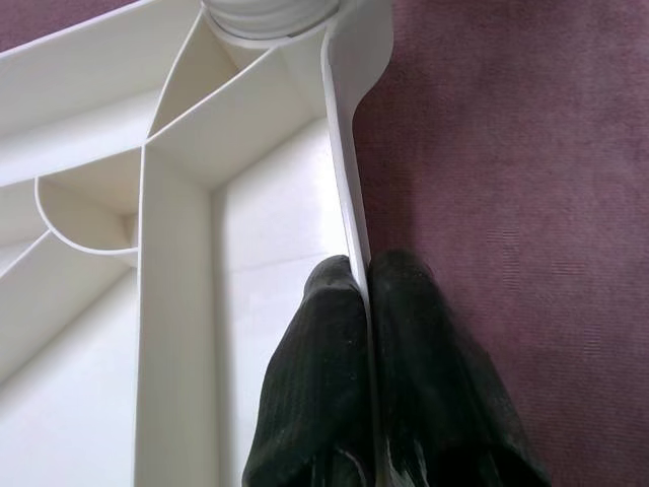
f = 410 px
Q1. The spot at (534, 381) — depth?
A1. About 4.8 inches

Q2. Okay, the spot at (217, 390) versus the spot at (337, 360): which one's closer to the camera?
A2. The spot at (337, 360)

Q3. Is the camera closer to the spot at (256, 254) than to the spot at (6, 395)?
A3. Yes

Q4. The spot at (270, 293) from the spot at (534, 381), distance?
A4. About 3.5 inches

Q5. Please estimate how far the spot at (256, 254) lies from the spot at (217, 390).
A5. About 1.9 inches

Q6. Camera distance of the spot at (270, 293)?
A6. About 5.7 inches

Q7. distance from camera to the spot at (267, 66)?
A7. About 5.0 inches

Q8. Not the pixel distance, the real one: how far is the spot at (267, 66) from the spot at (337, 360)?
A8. About 3.9 inches

